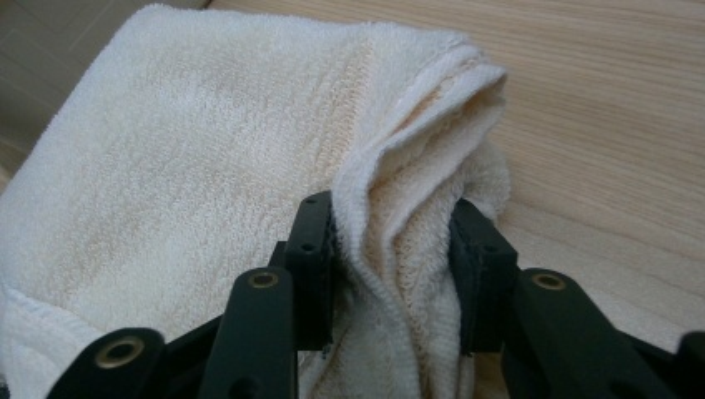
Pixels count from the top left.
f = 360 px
Which one is closer up, the surface at (621, 148) or the surface at (574, 29)? Tell me briefly. That would be the surface at (621, 148).
Let me know the depth of the surface at (211, 193). A rough figure will do. Tell me briefly. The depth is 4 inches.
As seen in the photo, which lies farther from the camera: the surface at (369, 330) or the surface at (611, 120)? Tell me briefly. The surface at (611, 120) is further.
Tell me the distance from the viewpoint to the surface at (293, 160). A rough figure will do. Tell me briefly. Roughly 4 inches.
depth of the surface at (677, 62)
A rough figure will do. Tell me briefly. Looks like 5 inches.
